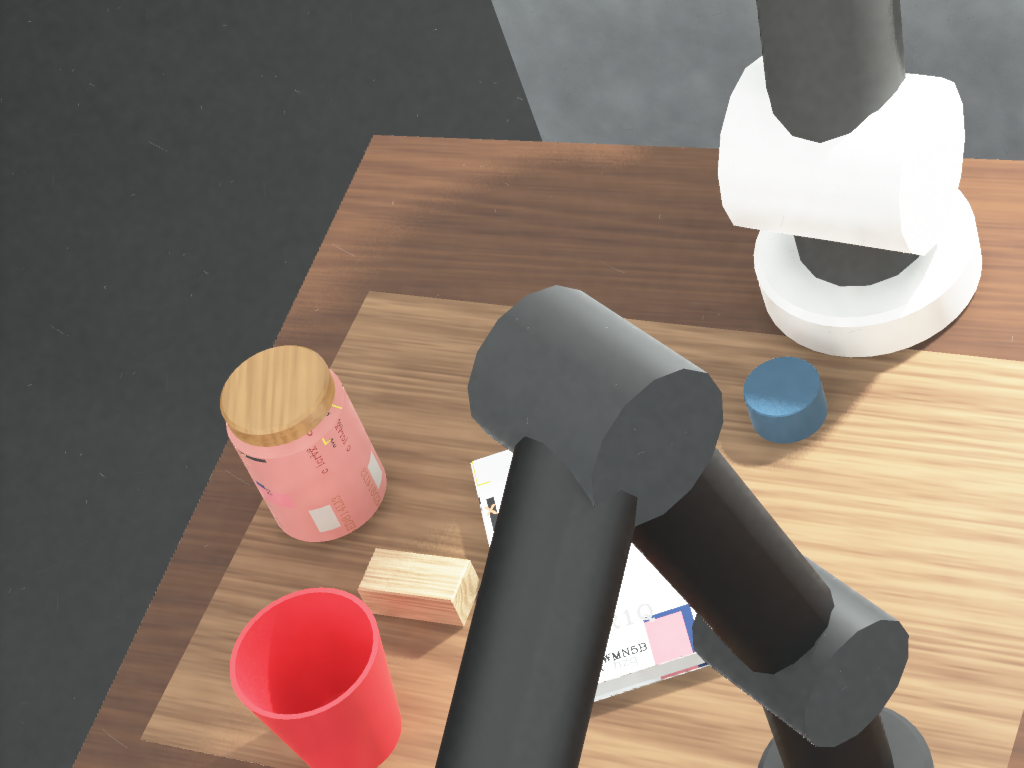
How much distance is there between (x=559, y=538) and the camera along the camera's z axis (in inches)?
36.74

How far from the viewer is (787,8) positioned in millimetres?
1328

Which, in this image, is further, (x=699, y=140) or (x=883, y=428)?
(x=699, y=140)

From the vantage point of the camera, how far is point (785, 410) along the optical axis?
1.411m

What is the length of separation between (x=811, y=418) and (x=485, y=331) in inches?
9.29

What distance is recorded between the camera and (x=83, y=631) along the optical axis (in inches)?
99.87

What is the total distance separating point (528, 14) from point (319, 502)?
0.581 m

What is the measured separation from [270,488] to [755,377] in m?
0.288

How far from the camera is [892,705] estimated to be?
129.7 centimetres

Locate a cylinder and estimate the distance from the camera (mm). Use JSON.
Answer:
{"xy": [785, 399], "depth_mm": 1417}

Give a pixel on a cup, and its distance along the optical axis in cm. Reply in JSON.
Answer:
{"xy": [314, 671], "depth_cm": 138.1}

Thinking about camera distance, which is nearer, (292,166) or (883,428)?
(883,428)

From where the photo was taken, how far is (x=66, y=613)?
8.395 ft

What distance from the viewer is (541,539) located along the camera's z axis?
93.4 cm

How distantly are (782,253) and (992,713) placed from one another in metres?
0.329

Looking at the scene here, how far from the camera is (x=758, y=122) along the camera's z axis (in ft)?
4.559

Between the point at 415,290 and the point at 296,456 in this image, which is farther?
the point at 415,290

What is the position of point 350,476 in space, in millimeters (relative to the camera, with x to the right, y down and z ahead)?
(-94, 54, 1442)

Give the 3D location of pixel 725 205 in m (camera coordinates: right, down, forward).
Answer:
(0.122, -0.102, 1.416)
